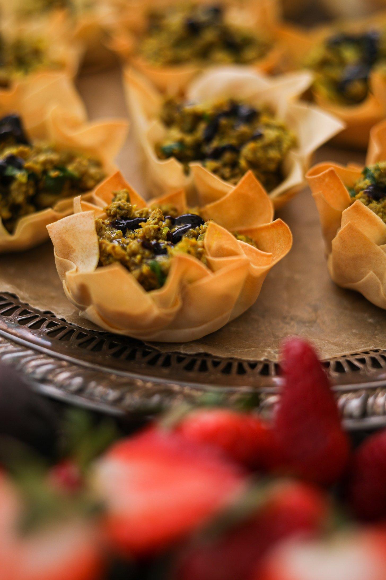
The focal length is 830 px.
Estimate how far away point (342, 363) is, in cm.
23.9
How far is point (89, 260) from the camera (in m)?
0.242
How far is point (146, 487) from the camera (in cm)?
17.1
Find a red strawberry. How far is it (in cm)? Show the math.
Pixel: (161, 490)
Endpoints: (107, 507), (234, 465)
Apparent size = √((234 - 107)² + (507 - 465)²) = 134 px
True size ≈ 2.8 cm
Distance = focal length × true size / apparent size = 830 × 2.8 / 134 = 17.3 cm
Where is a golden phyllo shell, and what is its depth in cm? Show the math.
Pixel: (186, 276)
Endpoints: (63, 282), (289, 249)
Apparent size = √((289 - 63)² + (282 - 249)²) = 228 px
True size ≈ 6.7 cm
Distance = focal length × true size / apparent size = 830 × 6.7 / 228 = 24.4 cm
